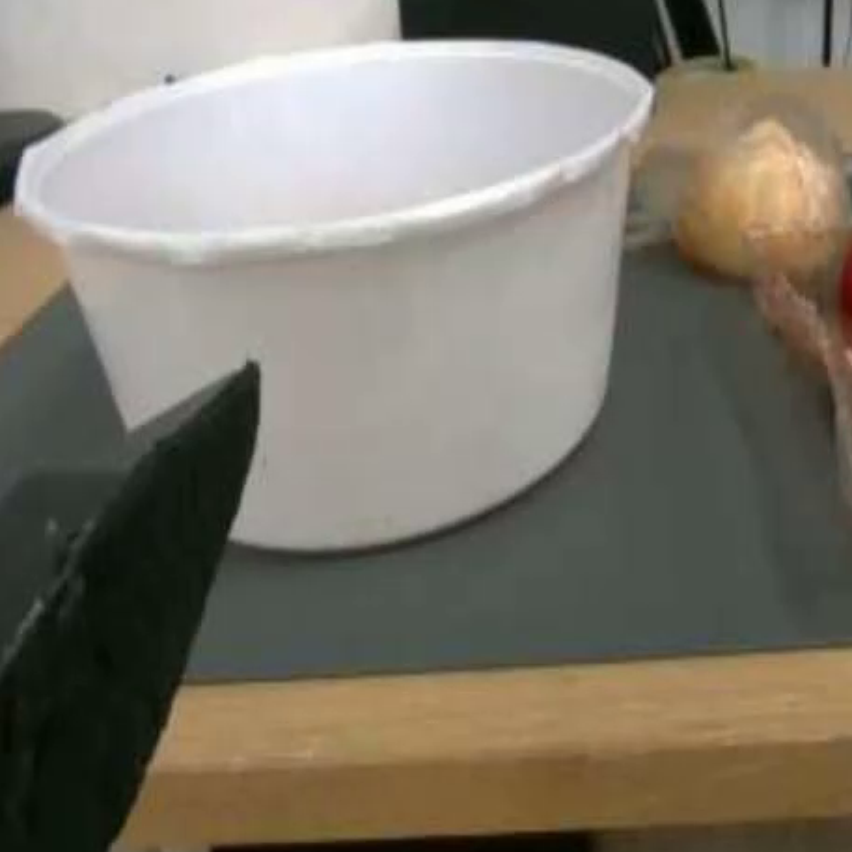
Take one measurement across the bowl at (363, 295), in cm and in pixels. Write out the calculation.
Real size ≈ 17.1 cm
Edge pixels: (89, 331), (620, 263)
Size in pixels = √((620 − 89)² + (331 − 263)²) = 535 px
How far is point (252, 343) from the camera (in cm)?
25.0
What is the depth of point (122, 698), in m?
0.088
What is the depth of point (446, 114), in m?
0.425
